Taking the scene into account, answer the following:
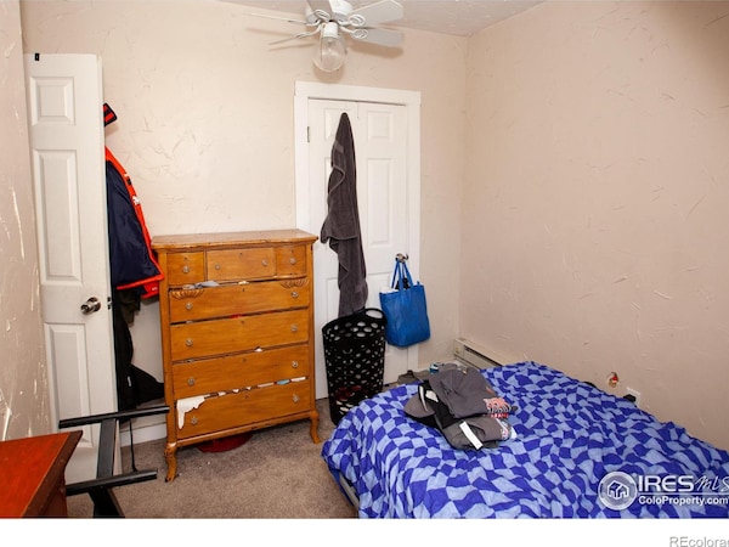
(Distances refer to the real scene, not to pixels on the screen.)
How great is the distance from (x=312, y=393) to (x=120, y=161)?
1686 millimetres

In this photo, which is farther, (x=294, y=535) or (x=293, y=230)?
(x=293, y=230)

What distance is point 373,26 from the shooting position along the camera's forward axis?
2.51 metres

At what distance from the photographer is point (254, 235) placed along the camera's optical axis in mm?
2773

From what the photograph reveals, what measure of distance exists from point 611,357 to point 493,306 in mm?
963

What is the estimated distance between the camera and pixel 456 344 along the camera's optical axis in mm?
3789

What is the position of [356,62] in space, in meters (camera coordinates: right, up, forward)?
(-0.05, 1.39, 3.18)

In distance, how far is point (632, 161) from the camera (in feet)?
7.92

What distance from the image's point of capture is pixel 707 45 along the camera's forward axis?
81.2 inches

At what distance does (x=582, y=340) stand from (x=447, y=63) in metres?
2.11

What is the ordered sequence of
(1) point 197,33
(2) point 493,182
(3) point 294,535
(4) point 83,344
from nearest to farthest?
(3) point 294,535 → (4) point 83,344 → (1) point 197,33 → (2) point 493,182

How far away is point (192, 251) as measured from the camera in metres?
2.44

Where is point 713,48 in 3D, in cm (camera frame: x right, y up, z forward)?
(146, 94, 205)

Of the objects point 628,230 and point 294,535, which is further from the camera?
point 628,230

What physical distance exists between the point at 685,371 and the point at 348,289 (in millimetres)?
1889

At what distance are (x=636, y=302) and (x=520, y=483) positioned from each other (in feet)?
4.33

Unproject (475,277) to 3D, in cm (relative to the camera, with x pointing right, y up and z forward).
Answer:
(83, -3, 361)

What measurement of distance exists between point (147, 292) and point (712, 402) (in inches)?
108

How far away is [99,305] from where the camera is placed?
89.9 inches

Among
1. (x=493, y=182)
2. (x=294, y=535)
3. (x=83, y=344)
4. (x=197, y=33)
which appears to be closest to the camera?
(x=294, y=535)

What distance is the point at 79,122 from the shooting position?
2.17 m

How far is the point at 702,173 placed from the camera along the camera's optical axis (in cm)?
212
